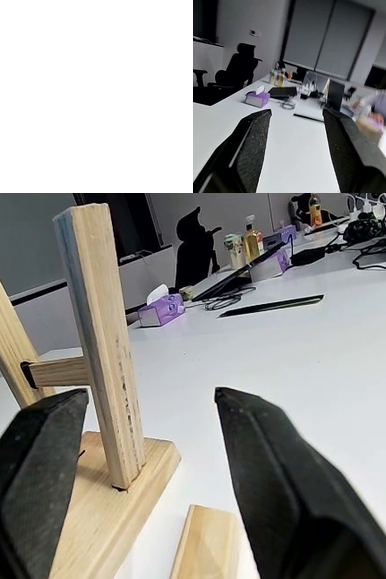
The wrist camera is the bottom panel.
Can u tell how long the standing legs @ column 103, row 342 is
A) 11.1 centimetres
B) 20.8 centimetres
C) 73.3 centimetres
D) 39.1 centimetres
B
Is the standing legs @ column 103, row 342's width bigger than 2 centimetres?
A) No
B) Yes
B
At what distance from the camera does the standing legs @ column 103, row 342 appear?
A) 18.5 centimetres
B) 8.7 centimetres
C) 84.2 centimetres
D) 39.5 centimetres
A
